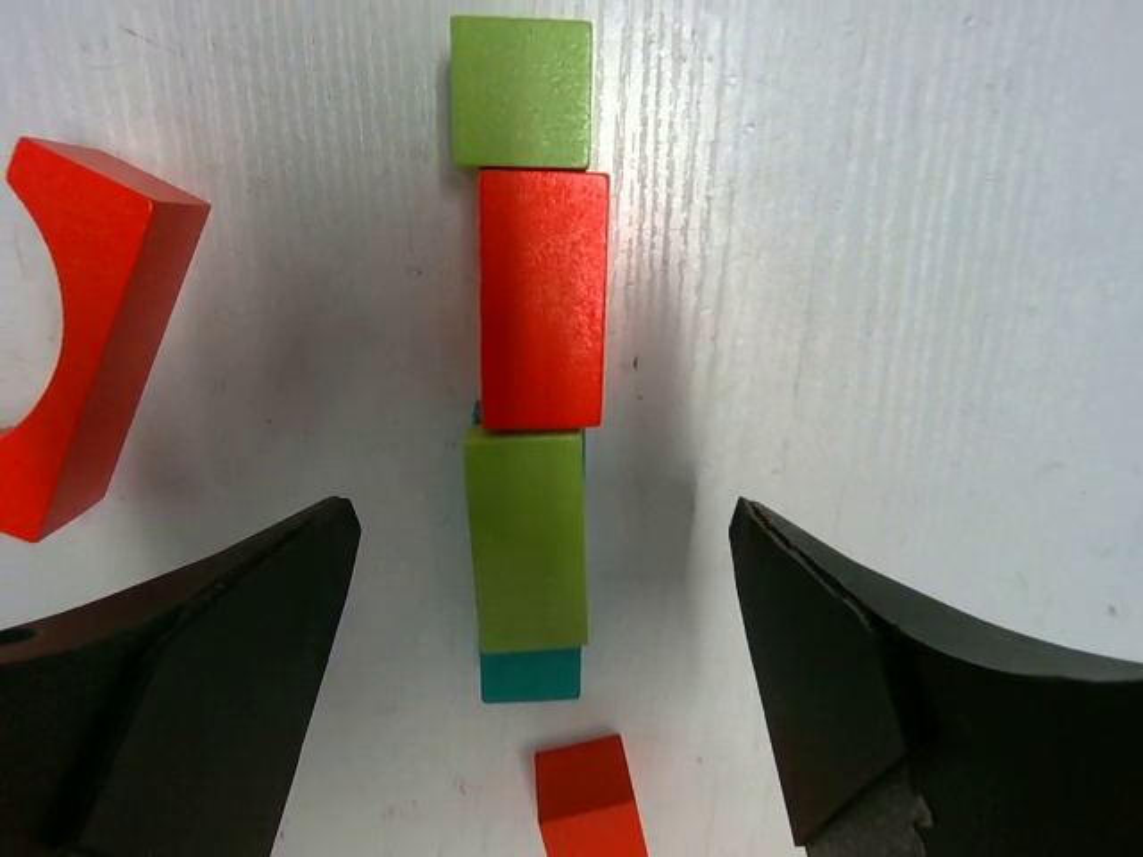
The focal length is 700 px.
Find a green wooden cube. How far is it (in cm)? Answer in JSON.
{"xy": [522, 70], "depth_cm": 12.3}
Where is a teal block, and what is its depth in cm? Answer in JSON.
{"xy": [522, 677], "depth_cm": 17.3}
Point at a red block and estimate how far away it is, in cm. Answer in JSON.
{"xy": [542, 218], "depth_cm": 13.1}
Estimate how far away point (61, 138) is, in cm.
14.2
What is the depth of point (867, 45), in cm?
14.9
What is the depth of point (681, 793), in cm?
20.5
